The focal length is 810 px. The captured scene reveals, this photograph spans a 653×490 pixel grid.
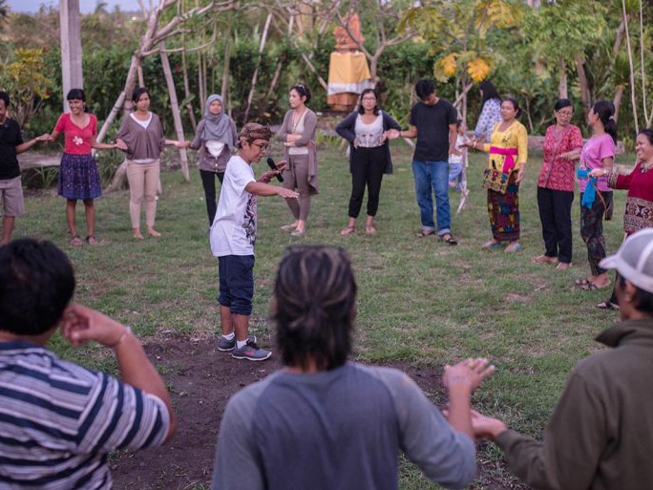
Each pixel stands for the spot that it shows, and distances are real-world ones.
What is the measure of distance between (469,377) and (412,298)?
514 centimetres

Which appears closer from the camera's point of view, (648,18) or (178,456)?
(178,456)

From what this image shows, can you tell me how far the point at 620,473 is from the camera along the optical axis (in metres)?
2.20

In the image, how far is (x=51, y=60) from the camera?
1718 cm

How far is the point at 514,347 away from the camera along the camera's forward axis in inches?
243

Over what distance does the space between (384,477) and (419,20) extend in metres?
9.40

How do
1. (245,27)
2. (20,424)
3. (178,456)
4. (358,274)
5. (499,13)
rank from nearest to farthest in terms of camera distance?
(20,424)
(178,456)
(358,274)
(499,13)
(245,27)

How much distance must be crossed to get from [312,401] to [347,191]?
1080cm

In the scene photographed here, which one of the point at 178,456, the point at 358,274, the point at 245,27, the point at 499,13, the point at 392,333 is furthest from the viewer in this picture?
the point at 245,27

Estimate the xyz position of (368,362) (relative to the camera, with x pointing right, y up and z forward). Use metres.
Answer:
(0.31, -0.85, 5.88)

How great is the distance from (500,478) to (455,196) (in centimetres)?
838

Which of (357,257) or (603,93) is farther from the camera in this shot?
(603,93)

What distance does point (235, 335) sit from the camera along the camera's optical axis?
20.0 ft

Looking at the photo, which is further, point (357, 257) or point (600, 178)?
point (357, 257)

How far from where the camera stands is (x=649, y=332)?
2.24m

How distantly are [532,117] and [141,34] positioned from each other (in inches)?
398

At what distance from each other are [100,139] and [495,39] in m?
7.69

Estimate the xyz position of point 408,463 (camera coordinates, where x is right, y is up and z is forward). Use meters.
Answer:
(0.44, -1.19, 4.39)

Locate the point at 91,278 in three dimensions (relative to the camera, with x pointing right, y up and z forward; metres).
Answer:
(-2.34, -0.33, 8.12)

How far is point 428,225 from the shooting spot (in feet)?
32.9

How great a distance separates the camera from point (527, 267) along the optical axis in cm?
852

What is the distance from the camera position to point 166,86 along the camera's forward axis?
17411 mm

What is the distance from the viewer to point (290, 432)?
194 cm
